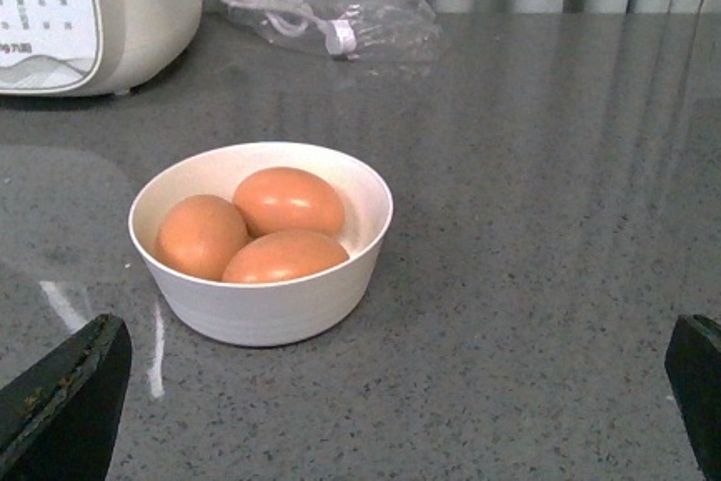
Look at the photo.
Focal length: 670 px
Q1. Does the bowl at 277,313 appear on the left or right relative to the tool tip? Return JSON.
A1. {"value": "left"}

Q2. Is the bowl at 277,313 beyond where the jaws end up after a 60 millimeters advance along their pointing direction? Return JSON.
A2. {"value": true}

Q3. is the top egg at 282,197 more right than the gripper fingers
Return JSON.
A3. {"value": false}

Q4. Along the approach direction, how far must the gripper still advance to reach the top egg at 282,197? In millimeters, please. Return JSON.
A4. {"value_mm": 195}

